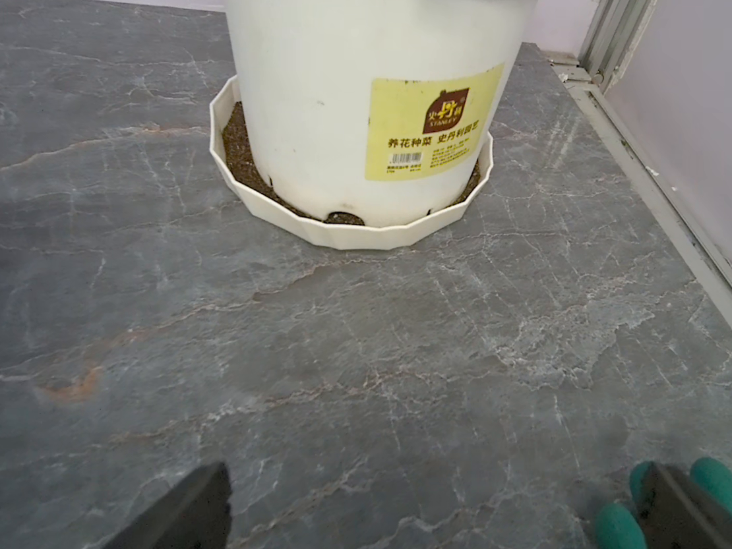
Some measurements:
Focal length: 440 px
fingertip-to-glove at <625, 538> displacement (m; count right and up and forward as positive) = (0.066, -0.062, 0.032)
